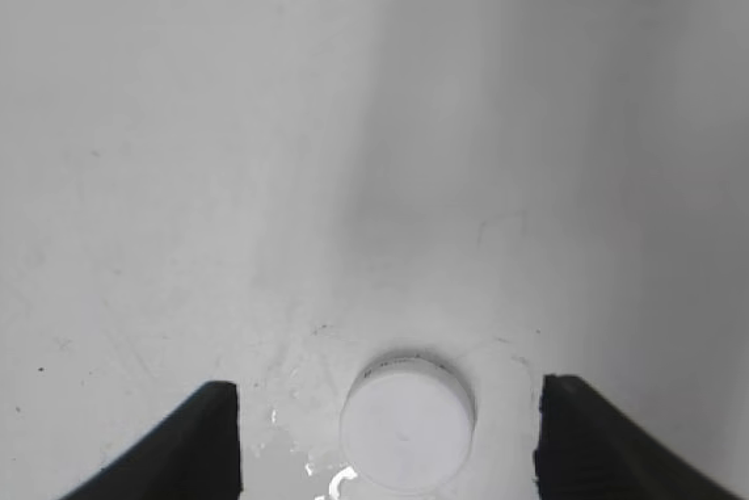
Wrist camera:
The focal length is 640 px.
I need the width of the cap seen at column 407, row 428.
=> 1.4 in.
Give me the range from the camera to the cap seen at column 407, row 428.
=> 7.0 in.
